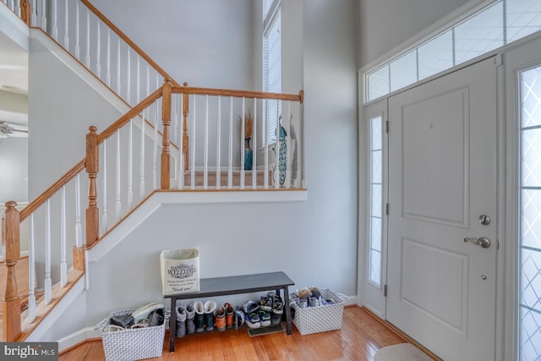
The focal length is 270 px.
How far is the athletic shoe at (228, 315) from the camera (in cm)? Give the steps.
Edges: (227, 302), (230, 328)
True span parallel to the image plane ≈ 21.9 cm
Span in the image = √((230 - 227)² + (328 - 302)²) = 26 px
Depth = focal length × true span / span in the image = 270 × 21.9 / 26 = 227.4 cm
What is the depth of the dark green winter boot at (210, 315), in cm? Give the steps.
Edges: (210, 300), (210, 330)
True span parallel to the image plane ≈ 25.6 cm
Span in the image = 330 - 300 = 30 px
Depth = focal length × true span / span in the image = 270 × 25.6 / 30 = 230.4 cm
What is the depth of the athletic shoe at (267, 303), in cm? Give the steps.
Edges: (269, 292), (269, 311)
True span parallel to the image plane ≈ 17.4 cm
Span in the image = 311 - 292 = 19 px
Depth = focal length × true span / span in the image = 270 × 17.4 / 19 = 247.3 cm
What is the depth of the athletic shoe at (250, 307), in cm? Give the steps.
Edges: (242, 307), (259, 307)
True span parallel to the image plane ≈ 15.0 cm
Span in the image = 259 - 242 = 17 px
Depth = focal length × true span / span in the image = 270 × 15.0 / 17 = 238.2 cm
